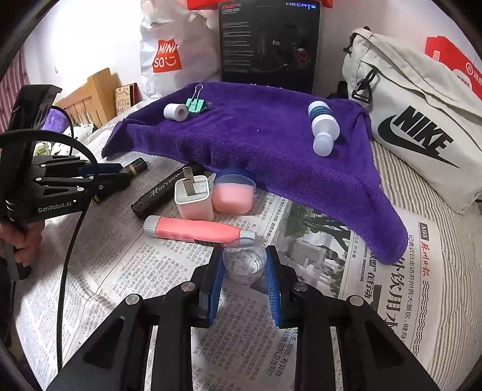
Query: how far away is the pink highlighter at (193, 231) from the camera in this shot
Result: ~0.128 m
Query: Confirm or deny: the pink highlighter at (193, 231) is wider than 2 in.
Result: no
